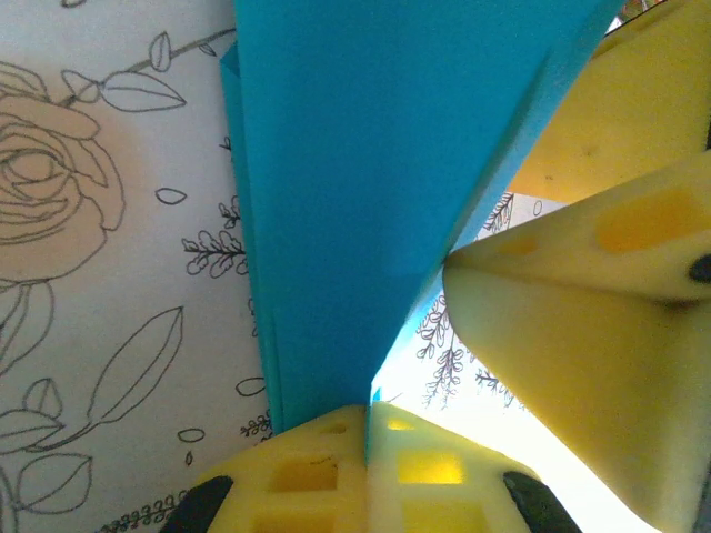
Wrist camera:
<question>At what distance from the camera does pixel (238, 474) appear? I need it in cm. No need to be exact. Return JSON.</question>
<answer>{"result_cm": 6}</answer>
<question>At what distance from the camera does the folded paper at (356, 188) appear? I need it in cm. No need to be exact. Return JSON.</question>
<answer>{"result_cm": 7}</answer>
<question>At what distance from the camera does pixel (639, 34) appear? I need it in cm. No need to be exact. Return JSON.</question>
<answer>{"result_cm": 10}</answer>
